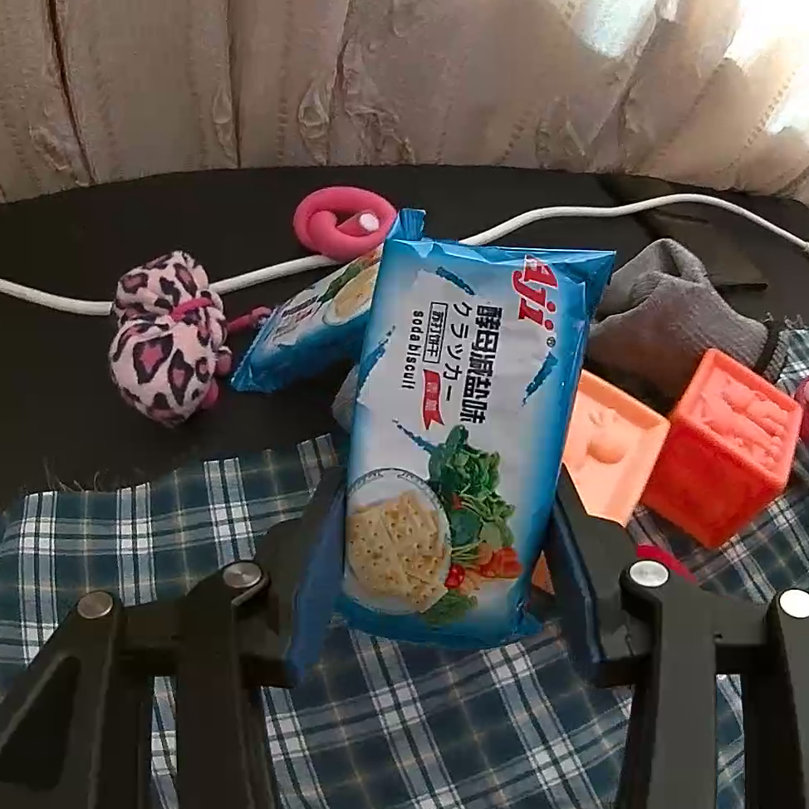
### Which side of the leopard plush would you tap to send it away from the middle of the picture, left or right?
right

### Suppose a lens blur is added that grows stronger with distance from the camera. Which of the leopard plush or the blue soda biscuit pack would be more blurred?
the leopard plush

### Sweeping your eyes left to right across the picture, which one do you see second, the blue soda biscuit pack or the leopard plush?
the blue soda biscuit pack

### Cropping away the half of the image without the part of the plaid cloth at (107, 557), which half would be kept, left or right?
left

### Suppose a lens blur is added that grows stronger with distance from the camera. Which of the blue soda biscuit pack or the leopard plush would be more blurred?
the leopard plush

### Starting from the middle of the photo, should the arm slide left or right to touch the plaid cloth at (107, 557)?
left

